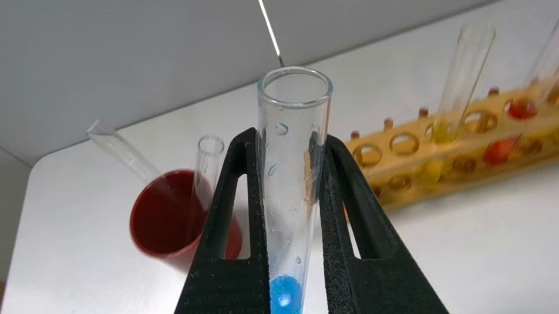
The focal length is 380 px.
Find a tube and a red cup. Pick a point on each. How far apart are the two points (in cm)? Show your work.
Tube: pixel (477, 31), depth: about 21.2 cm
Red cup: pixel (164, 236), depth: about 36.3 cm
Difference in the image plane: about 25.9 cm
Depth difference = 36.3 - 21.2 = 15.1 cm
Distance = sqrt(difference in the image plane^2 + depth difference^2) = sqrt(25.9^2 + 15.1^2) = 30.0 cm
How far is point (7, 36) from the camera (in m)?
0.394
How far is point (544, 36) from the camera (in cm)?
41.3
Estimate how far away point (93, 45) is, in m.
0.420
